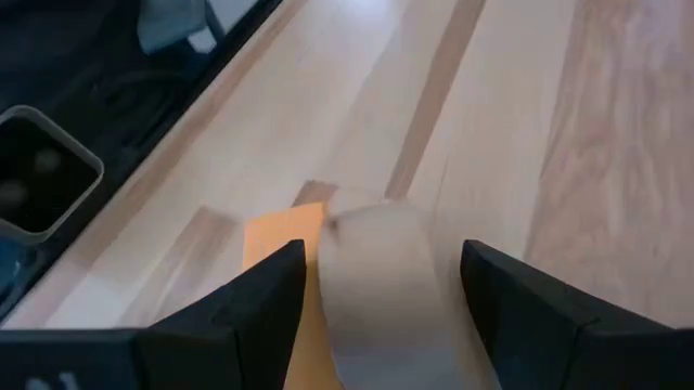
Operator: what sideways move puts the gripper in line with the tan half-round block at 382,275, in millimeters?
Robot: Left 2mm.
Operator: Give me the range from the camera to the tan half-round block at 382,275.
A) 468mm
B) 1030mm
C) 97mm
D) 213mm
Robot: C
